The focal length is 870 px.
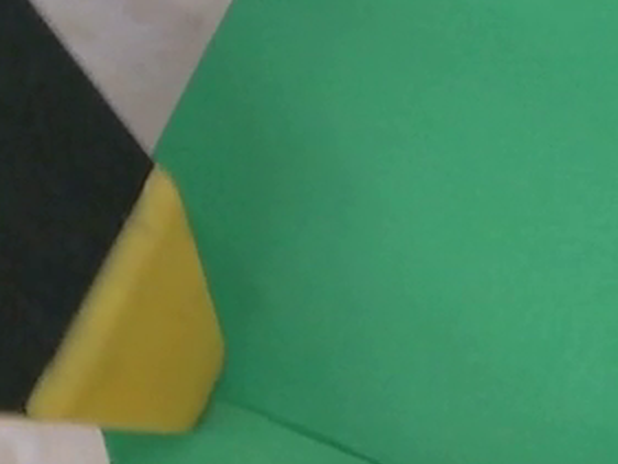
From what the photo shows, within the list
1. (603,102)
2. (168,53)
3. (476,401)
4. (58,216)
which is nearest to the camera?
(58,216)

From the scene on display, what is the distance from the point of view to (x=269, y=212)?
0.173 m

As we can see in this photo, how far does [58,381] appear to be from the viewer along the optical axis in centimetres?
9.5

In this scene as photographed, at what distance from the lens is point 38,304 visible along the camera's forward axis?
0.095 meters

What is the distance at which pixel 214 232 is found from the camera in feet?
0.561

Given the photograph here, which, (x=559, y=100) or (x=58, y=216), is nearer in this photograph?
(x=58, y=216)

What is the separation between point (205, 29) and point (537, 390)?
124 millimetres

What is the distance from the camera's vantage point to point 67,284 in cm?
9.7

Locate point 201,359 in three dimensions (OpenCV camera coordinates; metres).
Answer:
(-0.016, 0.019, 0.130)

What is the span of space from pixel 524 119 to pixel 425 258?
0.034 meters

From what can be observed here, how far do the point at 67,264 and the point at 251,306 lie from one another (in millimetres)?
72

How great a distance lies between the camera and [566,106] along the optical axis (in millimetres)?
168

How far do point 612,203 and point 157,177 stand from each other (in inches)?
3.54

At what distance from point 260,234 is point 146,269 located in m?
0.070

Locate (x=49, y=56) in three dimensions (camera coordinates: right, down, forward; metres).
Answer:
(-0.029, -0.020, 0.098)

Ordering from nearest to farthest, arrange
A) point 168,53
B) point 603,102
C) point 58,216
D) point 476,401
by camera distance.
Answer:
point 58,216, point 476,401, point 603,102, point 168,53

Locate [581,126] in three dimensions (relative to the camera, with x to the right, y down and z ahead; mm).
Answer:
(52, -20, 165)

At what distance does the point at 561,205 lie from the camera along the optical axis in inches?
6.28

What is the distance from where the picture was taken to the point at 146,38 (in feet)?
0.724

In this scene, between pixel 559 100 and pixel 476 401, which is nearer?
pixel 476 401

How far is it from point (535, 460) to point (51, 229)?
85 millimetres

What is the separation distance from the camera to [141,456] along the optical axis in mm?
149

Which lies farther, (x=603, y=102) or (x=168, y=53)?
(x=168, y=53)
